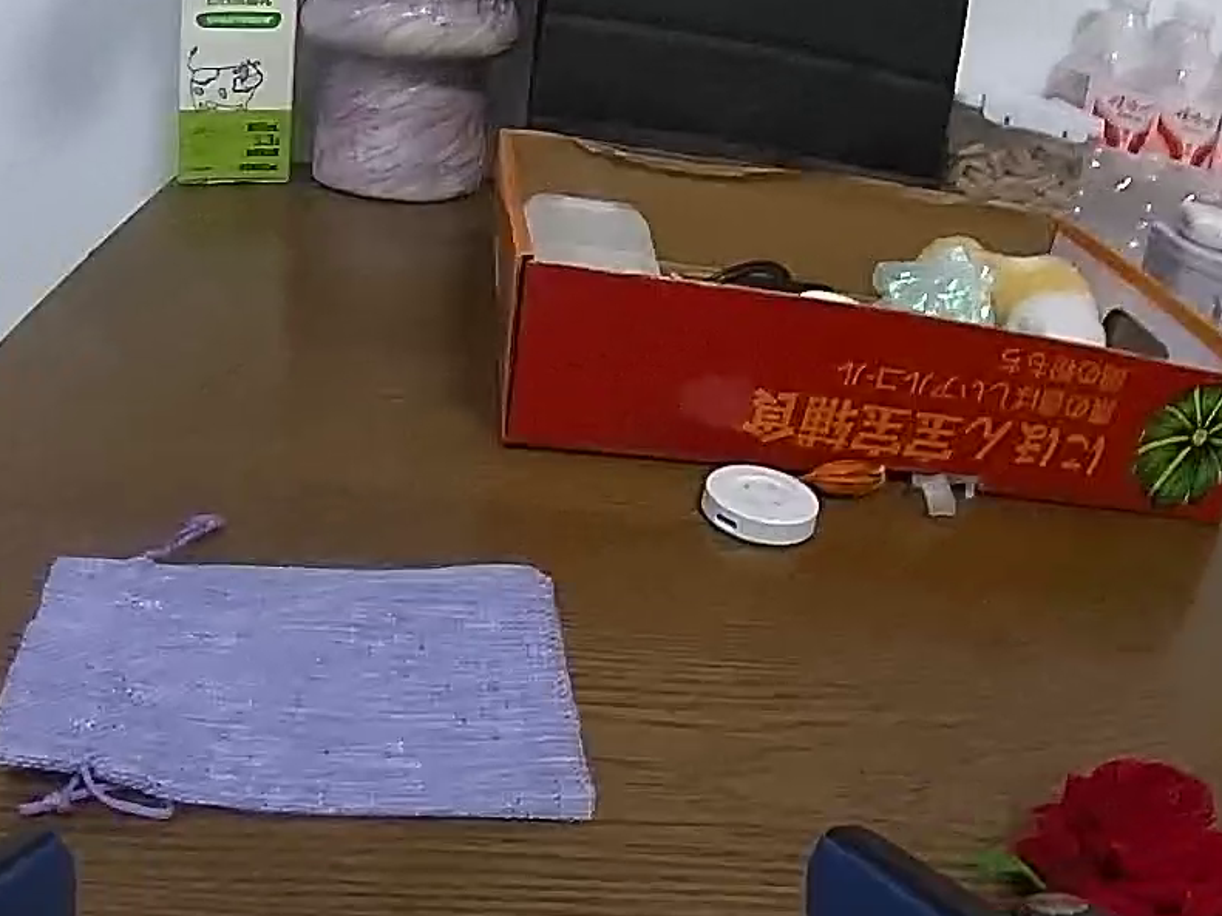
If someone blew on the vase at (414, 6) from the side facing the middle of the photo, which way would it drift in the image, right or left? Left.
If the column index for the vase at (414, 6) were accidentally copied from the white disc at (757, 504), would it be too large or too small, with columns numbered left to right? Too large.
Is pulling the red flower at (1142, 844) to the left in the photo a way to move it away from the purple pouch at (297, 680)? No.
To shift the view from the purple pouch at (297, 680) toward the white disc at (757, 504), should the camera pan right or left? Right.
